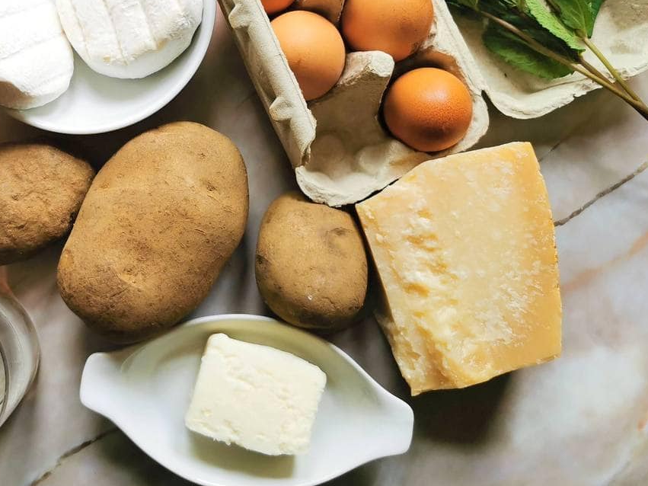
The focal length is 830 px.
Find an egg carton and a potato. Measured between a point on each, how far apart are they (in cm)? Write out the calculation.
Egg carton: at (353, 103), depth ≈ 42.1 cm
Potato: at (155, 231), depth ≈ 39.3 cm
Offset across the image ≈ 11.7 cm
Depth offset = 42.1 - 39.3 = 2.8 cm
Distance = √(offset across the image² + depth offset²) = √(11.7² + 2.8²) = 12.0 cm
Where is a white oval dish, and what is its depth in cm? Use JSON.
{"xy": [234, 468], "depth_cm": 41.9}
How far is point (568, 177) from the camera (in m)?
0.462
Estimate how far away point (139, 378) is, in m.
0.422
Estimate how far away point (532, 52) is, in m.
0.438
